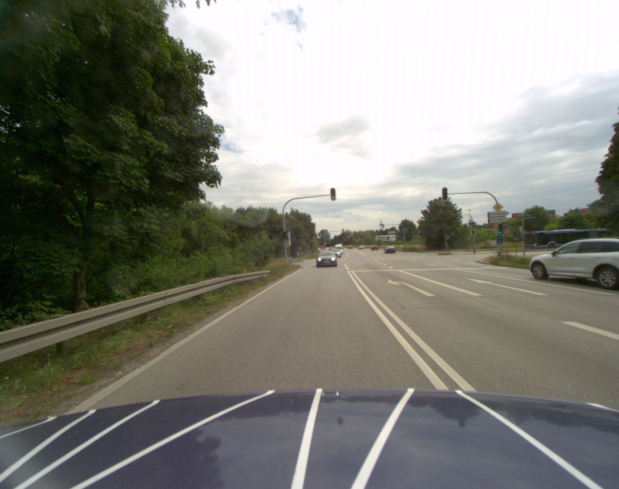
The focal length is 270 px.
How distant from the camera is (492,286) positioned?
416 inches

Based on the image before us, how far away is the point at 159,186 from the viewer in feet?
29.5

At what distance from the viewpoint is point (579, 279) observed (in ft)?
30.6

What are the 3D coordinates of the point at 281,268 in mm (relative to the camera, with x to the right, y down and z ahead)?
(-1804, 1576, 18002)

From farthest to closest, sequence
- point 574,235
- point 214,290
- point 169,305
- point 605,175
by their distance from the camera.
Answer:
point 574,235
point 605,175
point 214,290
point 169,305

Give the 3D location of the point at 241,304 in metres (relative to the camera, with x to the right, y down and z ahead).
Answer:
(-2.09, 1.87, 8.42)

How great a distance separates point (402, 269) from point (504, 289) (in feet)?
33.3

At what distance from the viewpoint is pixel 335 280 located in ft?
46.3

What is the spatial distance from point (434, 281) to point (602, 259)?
560 cm

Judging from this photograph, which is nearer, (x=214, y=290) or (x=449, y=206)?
(x=214, y=290)

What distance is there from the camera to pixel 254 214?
55755 mm

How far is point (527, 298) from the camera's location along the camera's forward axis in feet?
25.9

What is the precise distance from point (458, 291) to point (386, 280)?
3.99 meters

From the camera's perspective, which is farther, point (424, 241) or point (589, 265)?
point (424, 241)

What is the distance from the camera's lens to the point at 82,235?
804 centimetres

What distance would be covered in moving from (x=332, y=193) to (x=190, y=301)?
1701 cm

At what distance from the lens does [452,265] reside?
21348 millimetres

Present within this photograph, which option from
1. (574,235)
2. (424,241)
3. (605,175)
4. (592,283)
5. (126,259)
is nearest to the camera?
(592,283)

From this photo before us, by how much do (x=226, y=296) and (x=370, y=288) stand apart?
5732mm

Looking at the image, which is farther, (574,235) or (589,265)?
(574,235)

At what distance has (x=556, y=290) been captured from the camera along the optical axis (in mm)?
9255

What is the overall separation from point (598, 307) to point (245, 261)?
56.2 feet

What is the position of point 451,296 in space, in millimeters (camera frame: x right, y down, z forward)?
(4749, 1712, 8791)
